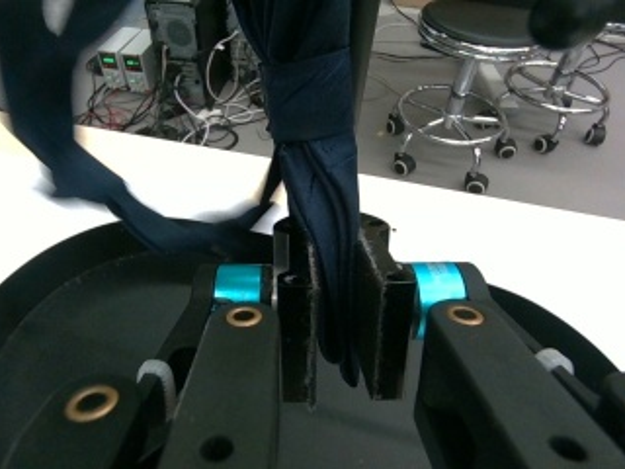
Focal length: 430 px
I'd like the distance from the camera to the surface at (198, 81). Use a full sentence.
The estimated depth of the surface at (198, 81) from the camera is 151 cm.
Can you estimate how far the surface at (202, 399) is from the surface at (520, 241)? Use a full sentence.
The surface at (520, 241) and the surface at (202, 399) sit about 29 cm from each other.
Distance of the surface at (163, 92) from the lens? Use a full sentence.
The z-distance from the camera to the surface at (163, 92) is 148 cm.
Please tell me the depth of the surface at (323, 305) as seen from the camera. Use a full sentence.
In this image, the depth of the surface at (323, 305) is roughly 9 cm.
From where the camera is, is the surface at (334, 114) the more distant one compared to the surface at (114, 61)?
no
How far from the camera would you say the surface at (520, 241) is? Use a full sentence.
From the look of it, the surface at (520, 241) is 30 cm from the camera.
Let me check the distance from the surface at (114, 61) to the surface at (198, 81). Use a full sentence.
The distance of the surface at (114, 61) from the surface at (198, 81) is about 31 cm.
